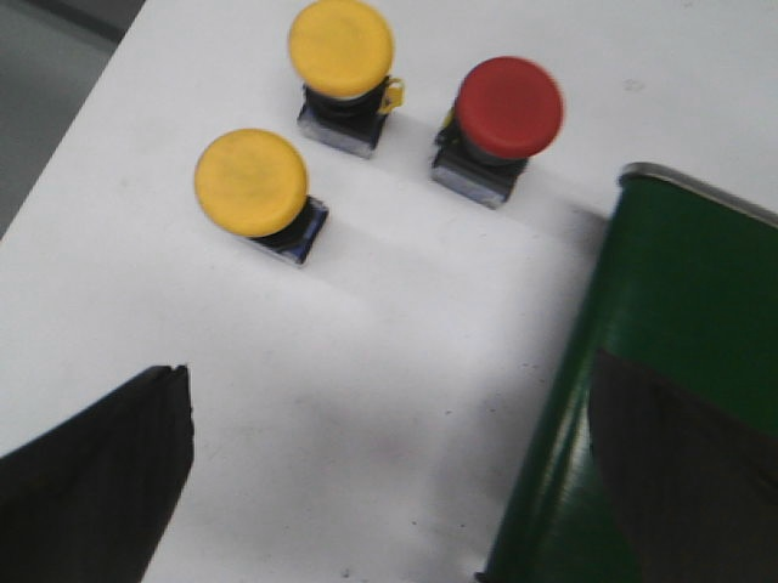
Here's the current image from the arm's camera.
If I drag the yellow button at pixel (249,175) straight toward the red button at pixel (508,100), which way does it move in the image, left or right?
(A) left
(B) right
(B) right
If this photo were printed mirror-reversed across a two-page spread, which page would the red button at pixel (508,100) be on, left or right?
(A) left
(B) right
(A) left
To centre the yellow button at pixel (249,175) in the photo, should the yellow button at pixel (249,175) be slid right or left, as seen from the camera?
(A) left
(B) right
(B) right
